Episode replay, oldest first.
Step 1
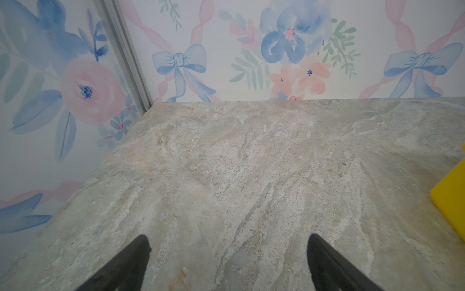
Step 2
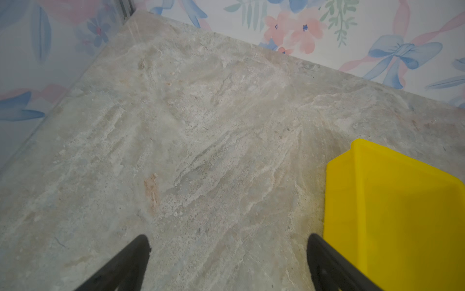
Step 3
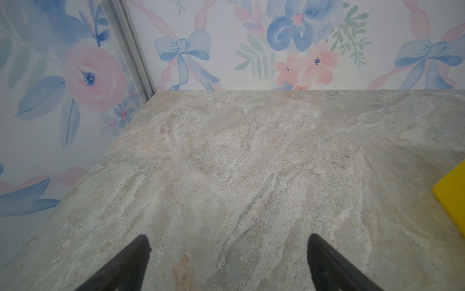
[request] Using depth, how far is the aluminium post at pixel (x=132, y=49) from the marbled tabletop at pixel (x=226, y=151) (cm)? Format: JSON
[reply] {"result_cm": 34.6}
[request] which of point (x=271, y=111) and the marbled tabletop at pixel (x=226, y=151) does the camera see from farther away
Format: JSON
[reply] {"result": "point (x=271, y=111)"}
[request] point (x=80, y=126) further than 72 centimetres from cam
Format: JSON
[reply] {"result": false}
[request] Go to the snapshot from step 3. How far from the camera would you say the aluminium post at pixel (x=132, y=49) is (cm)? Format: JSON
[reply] {"result_cm": 39.7}
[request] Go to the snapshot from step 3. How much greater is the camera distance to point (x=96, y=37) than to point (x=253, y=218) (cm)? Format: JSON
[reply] {"result_cm": 13.5}
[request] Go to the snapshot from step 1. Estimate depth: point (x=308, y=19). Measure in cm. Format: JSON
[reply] {"result_cm": 36.2}
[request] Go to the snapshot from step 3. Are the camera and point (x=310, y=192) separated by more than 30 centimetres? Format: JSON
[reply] {"result": false}
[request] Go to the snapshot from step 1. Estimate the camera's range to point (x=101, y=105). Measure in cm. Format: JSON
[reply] {"result_cm": 35.6}
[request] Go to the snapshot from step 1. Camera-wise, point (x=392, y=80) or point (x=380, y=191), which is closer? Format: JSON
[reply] {"result": "point (x=380, y=191)"}
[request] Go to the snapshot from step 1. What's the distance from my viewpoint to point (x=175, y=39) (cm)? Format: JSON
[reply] {"result_cm": 39.7}
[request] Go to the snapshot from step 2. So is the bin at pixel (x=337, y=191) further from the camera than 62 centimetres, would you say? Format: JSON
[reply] {"result": false}
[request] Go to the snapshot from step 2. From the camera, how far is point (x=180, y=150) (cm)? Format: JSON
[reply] {"result_cm": 28.0}
